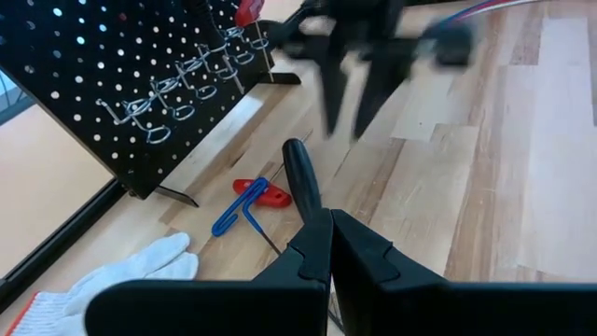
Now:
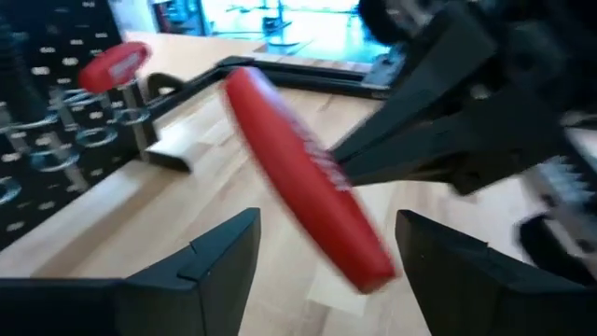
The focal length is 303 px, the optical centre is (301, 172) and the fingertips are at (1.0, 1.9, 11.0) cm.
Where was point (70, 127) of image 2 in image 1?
[231, 52]
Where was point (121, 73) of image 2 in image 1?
[254, 11]
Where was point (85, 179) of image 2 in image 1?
[240, 89]
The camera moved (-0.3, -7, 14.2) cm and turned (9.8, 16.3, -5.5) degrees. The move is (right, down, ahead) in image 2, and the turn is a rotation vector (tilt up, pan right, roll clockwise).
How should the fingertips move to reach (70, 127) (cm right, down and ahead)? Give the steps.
Same point in image 1: (231, 52)
Lens distortion: small
Without the rotation = (231, 52) rotated by (-9.8, -16.3, 5.5) degrees = (149, 89)
Shift in x = 149 - 70 = 79 px
Pixels from centre = 149 - 301 = -152 px
Depth = (focal length · move right - pixels from centre · move ahead) / shift = (303 · (-0.3) - (-152) · 14.2) / 79 = (-90.9 - (-2158.4)) / 79 = 2067.5 / 79 = 26.2 cm
Right of the camera ≈ -20.3 cm
Down from the camera ≈ -3.9 cm
From the fingertips = (right, down, depth) - fingertips = (-20.3, -3.9, 26.2) - (1.0, 1.9, 11.0) = (-21.3, -5.8, 15.2) cm
Between the fingers? no
